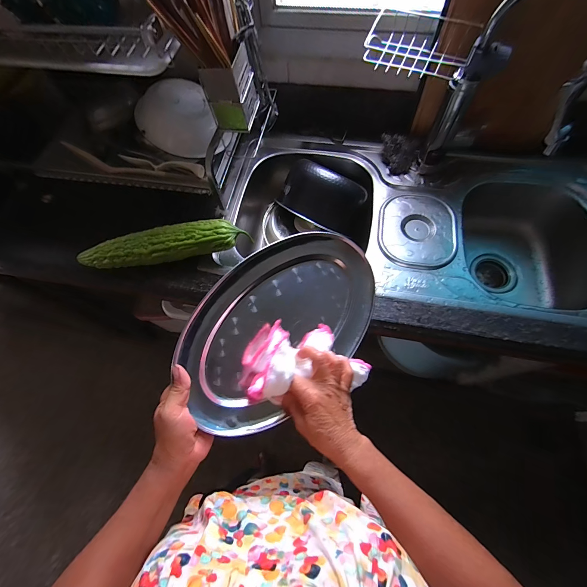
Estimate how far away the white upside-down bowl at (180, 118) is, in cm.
65.5
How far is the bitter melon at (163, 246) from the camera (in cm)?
59.5
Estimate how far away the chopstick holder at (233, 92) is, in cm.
50.8
